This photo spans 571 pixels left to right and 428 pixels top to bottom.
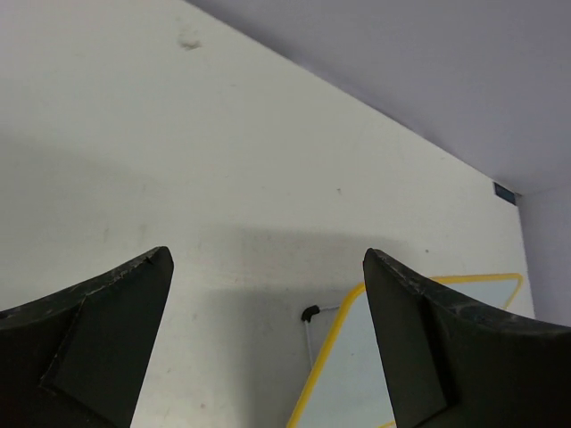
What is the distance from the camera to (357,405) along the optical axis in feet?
1.147

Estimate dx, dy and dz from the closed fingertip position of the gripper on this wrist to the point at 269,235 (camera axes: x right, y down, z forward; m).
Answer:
(-0.005, 0.004, 0.257)

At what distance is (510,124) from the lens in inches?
23.98

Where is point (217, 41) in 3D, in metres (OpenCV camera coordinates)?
(-0.075, -0.215, 0.426)

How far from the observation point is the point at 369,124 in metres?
0.567

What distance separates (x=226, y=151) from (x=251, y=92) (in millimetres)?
94

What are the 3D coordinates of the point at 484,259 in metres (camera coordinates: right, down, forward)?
(0.406, 0.082, 0.687)

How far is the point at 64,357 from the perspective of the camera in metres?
0.077

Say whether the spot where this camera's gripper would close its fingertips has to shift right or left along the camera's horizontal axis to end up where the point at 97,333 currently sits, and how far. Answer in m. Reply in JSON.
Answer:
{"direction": "left", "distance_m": 0.042}

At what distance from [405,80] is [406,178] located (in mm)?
158

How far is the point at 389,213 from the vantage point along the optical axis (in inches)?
21.43

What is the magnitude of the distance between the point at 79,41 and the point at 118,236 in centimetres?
19.3

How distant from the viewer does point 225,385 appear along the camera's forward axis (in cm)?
33.7

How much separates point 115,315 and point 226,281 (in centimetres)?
26.5

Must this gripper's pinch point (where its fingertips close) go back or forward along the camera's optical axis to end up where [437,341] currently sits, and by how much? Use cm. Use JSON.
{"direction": "back", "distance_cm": 7.0}

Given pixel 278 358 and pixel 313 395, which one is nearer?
pixel 313 395

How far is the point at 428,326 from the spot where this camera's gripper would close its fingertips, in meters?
0.078

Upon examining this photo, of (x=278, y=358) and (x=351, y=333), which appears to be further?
(x=278, y=358)

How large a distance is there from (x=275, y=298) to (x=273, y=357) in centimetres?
6.2

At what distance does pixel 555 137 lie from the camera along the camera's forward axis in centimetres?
63.8

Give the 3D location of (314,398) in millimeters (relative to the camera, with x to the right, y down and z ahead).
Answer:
(31, 155, 300)

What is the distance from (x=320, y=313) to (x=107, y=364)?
0.351m

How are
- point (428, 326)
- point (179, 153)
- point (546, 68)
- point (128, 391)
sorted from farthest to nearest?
1. point (546, 68)
2. point (179, 153)
3. point (128, 391)
4. point (428, 326)

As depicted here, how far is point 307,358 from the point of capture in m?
0.398

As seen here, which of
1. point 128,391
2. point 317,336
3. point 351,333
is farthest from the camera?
point 317,336

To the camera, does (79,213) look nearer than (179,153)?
Yes

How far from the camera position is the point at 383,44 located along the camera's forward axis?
46.4 centimetres
